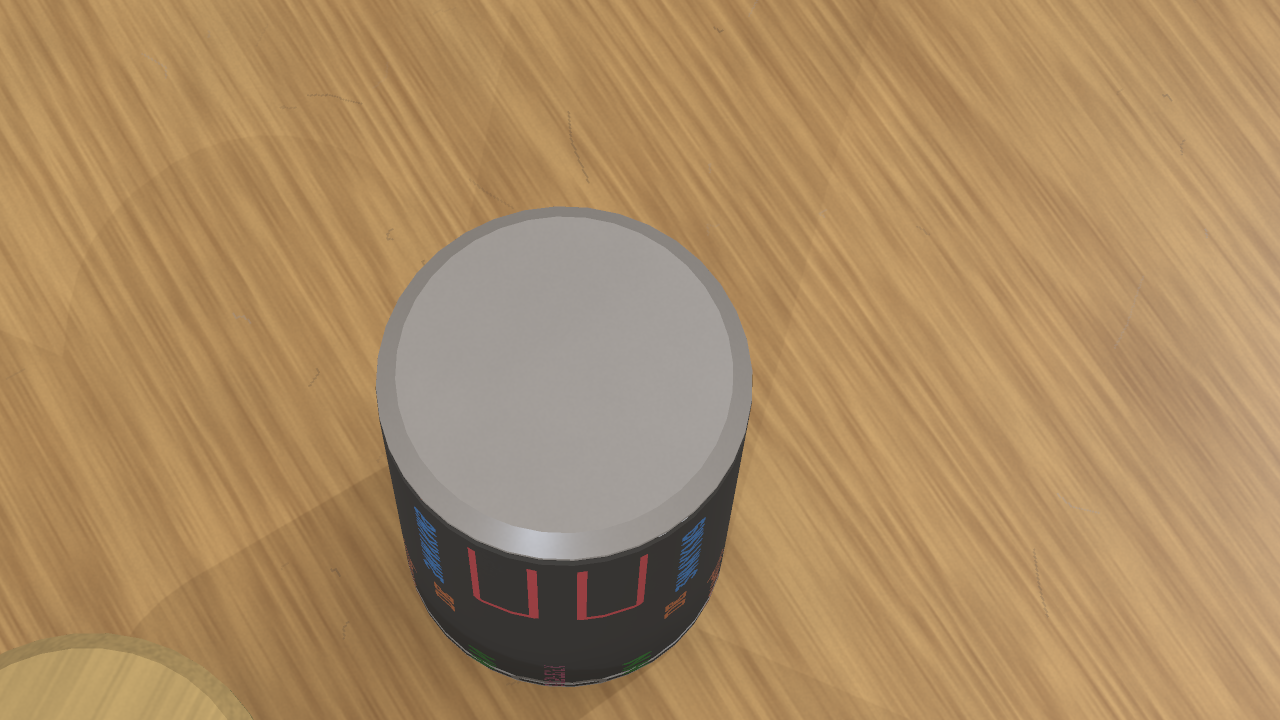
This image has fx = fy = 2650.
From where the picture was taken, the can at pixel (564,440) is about fifty-one centimetres away.
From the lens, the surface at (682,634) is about sixty centimetres away.
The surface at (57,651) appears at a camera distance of forty-nine centimetres.
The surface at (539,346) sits fifty-two centimetres from the camera.
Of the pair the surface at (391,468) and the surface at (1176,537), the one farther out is the surface at (1176,537).
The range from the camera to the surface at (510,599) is fifty-four centimetres.
